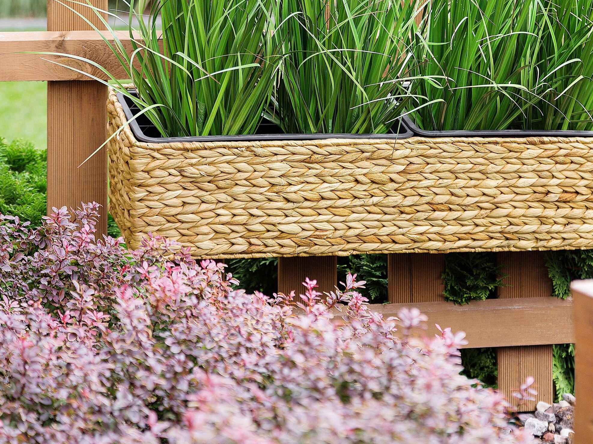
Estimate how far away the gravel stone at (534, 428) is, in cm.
345.6
